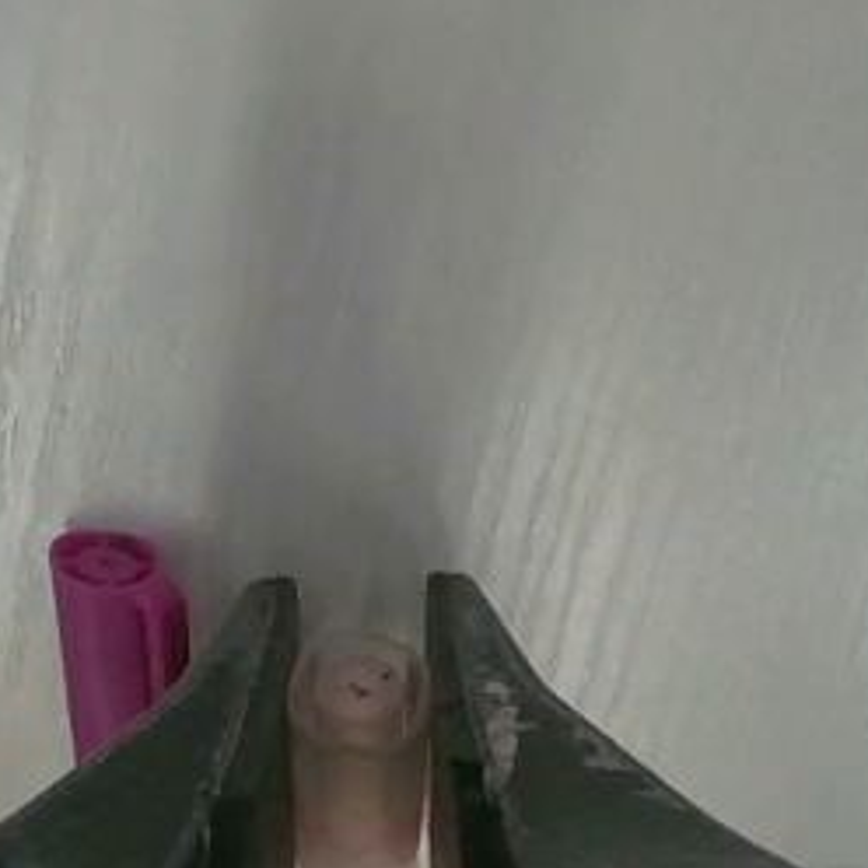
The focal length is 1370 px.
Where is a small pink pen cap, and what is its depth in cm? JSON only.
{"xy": [124, 614], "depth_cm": 13.6}
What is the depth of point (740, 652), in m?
0.154
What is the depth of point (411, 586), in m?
0.148
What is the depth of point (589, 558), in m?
0.149
